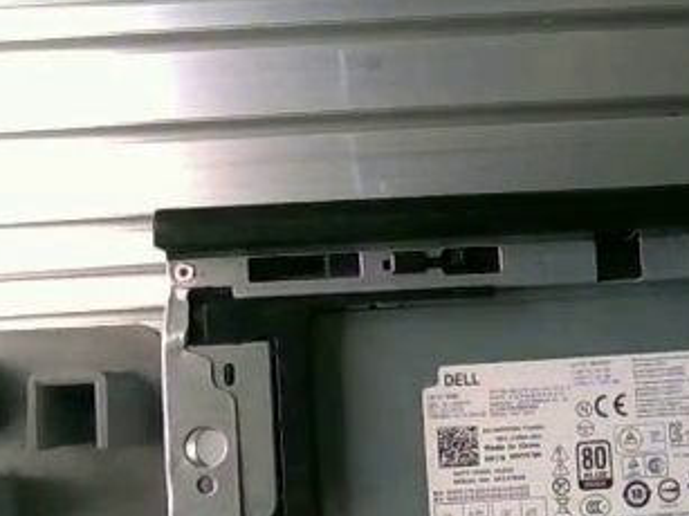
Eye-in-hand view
> Depth of the surface at 52,95 from the viewer in mm?
~404 millimetres.
> How much larger is the depth of the surface at 155,162 than that of the surface at 571,227 in mm?
~186 millimetres.
> So is the surface at 418,234 further from the camera than 450 millimetres, would you say? Reply YES or NO.
NO.
